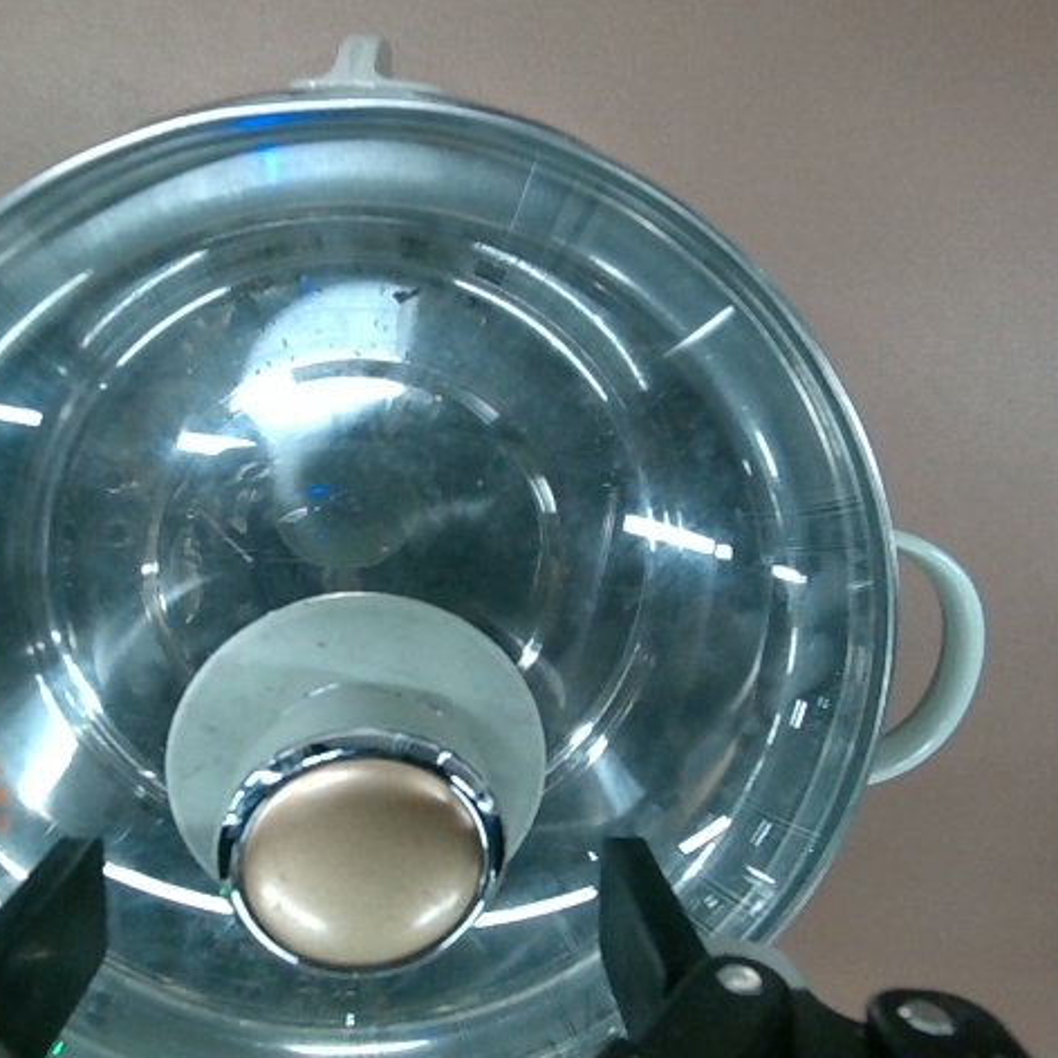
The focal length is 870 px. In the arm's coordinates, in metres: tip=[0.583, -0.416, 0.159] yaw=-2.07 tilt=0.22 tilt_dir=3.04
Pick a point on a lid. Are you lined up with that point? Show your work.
Lid: pixel (299, 346)
Going straight down, the gripper lands at: (353, 858)
Error right in the picture: about -0.007 m
Error up in the picture: about 0.092 m
Picture right, in the arm's axes = (cos(yaw), sin(yaw)) = (cos(-2.07), sin(-2.07)) = (-0.479, -0.878)
Picture up, in the arm's axes = (-sin(yaw), cos(yaw)) = (0.878, -0.479)
Move = error right * picture right + error up * picture up = -0.007 * (-0.479, -0.878) + 0.092 * (0.878, -0.479) = (0.084, -0.038) m
Goal = tip + move = (0.583, -0.416) + (0.084, -0.038) = (0.667, -0.454) m
Length of the move = sqrt(0.084^2 + (-0.038)^2) = 0.092 m
Lined up (within 0.02 m)? 0.092 >= 0.02, so no
